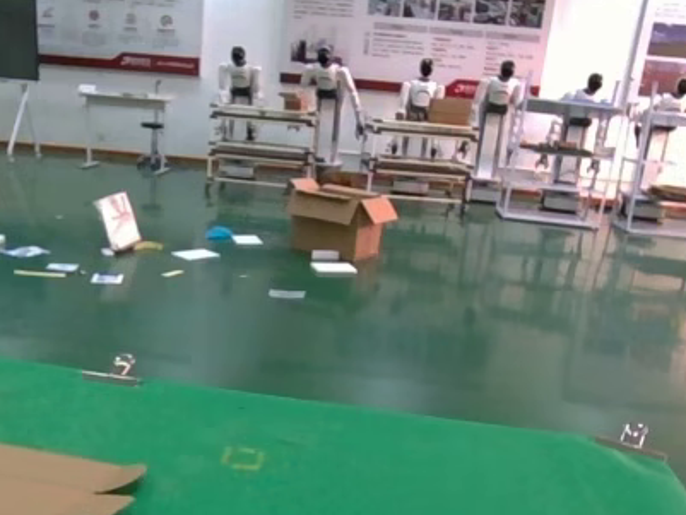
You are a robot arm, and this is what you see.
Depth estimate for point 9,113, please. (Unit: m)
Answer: It's 6.344m away.
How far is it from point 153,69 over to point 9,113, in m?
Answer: approx 1.483m
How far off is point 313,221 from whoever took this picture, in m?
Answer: About 4.427m.
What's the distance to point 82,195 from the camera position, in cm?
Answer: Point 82,195 sits about 553.0cm away.
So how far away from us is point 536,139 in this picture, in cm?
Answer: Looks like 585.9cm.
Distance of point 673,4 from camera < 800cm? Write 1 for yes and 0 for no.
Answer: 1
